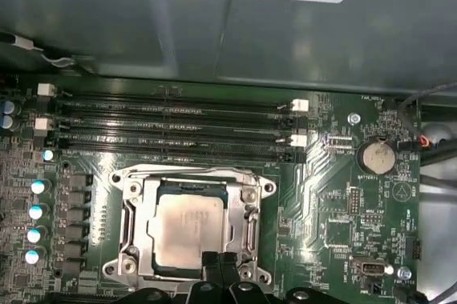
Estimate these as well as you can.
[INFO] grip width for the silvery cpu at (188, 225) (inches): 1.7
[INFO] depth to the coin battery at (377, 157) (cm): 19.3
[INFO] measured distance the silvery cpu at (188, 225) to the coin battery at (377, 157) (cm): 12.2
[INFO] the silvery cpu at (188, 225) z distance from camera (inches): 7.4
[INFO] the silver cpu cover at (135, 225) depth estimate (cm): 18.9
